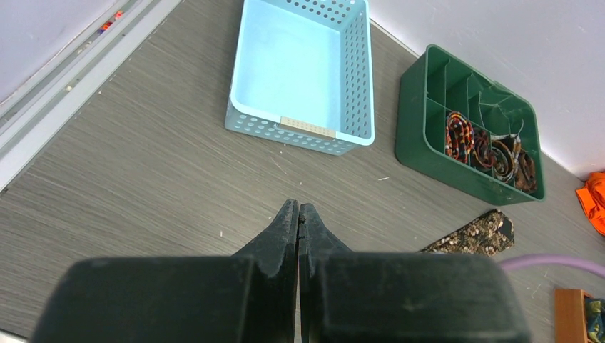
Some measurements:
**Question:** Would the green tray make it through a 80cm-wide passage? Reply YES or NO.
**Answer:** YES

**Question:** Camera-to-green tray range?
**Answer:** 57.9cm

